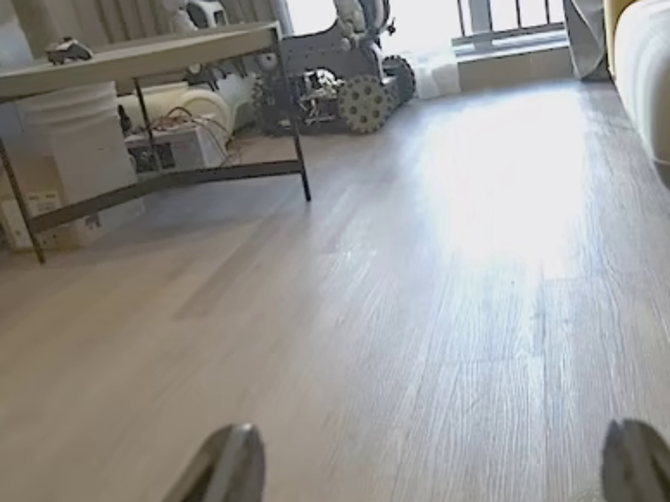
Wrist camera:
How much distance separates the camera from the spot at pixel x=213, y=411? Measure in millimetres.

about 1273 millimetres

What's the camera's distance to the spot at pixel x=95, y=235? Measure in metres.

about 2.442 metres

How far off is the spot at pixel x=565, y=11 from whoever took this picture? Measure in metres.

about 3.437 metres

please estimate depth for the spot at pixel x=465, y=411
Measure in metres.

about 1.114 metres

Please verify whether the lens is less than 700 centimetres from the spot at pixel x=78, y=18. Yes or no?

yes

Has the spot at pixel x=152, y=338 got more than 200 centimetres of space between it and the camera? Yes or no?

no

